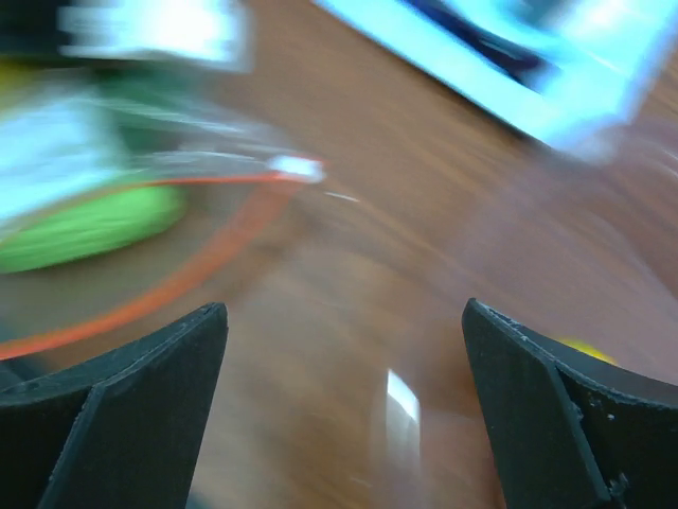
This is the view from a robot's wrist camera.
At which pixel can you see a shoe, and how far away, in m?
No shoe in this image
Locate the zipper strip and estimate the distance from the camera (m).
(192, 270), 0.30 metres
